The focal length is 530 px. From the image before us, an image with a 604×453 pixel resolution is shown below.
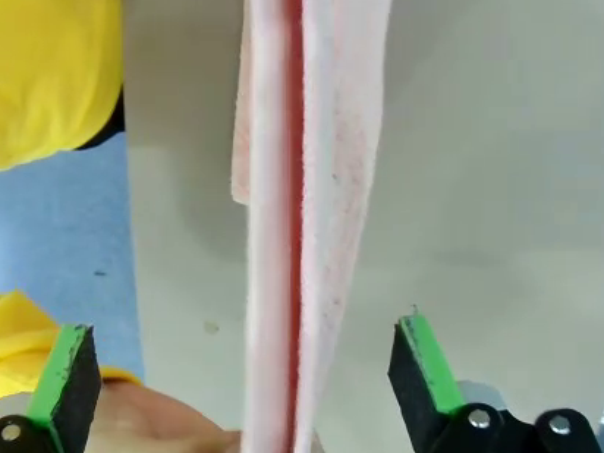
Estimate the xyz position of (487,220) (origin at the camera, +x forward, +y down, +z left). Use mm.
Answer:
(527, -4, -191)

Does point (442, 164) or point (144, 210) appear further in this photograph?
point (144, 210)

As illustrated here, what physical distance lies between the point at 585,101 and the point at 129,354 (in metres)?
1.691

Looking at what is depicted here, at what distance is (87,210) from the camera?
65.22 inches

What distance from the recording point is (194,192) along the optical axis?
1.943ft

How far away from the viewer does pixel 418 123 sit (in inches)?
20.31

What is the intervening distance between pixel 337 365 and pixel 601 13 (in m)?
0.479

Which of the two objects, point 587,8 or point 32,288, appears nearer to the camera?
point 587,8

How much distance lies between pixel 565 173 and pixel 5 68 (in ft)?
1.837

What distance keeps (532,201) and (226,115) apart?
335 millimetres

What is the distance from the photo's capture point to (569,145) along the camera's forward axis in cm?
48.6

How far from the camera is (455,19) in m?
0.479

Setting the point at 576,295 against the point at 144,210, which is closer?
the point at 576,295

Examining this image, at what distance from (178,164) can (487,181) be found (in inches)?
13.26

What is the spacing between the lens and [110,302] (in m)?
1.734

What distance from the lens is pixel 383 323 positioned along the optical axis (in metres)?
0.584

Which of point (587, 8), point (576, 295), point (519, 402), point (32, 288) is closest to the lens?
point (587, 8)

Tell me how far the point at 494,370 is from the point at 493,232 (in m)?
0.165

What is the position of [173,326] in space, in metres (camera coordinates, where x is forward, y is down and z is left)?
(0.649, 0.127, 0.159)

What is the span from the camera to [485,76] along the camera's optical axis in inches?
19.19

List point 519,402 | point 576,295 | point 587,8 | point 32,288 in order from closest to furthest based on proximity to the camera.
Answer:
point 587,8 < point 576,295 < point 519,402 < point 32,288

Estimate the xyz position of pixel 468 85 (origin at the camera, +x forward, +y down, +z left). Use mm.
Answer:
(494, -135, -166)

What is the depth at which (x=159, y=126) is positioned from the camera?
22.83 inches
